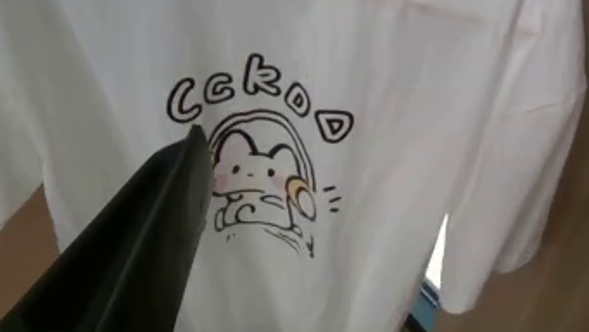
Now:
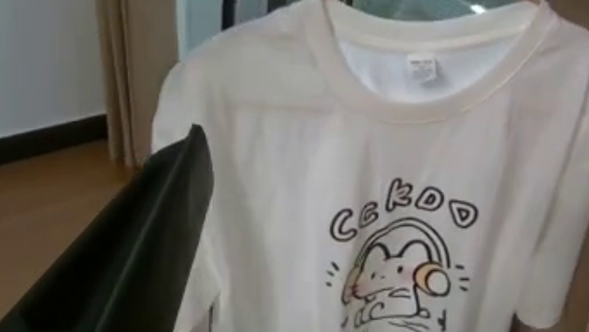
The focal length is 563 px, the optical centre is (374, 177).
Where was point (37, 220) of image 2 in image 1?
hidden
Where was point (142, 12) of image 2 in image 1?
out of view
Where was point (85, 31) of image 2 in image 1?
hidden
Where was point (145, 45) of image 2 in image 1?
hidden
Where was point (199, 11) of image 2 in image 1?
out of view
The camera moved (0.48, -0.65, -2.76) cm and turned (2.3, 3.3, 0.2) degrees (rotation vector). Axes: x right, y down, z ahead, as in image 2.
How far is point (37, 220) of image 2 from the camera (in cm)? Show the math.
In image 1: hidden, so can't triangulate
Estimated depth ≈ 157.2 cm
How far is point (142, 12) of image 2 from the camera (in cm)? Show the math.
In image 1: out of view, so can't triangulate
Estimated depth ≈ 142.3 cm
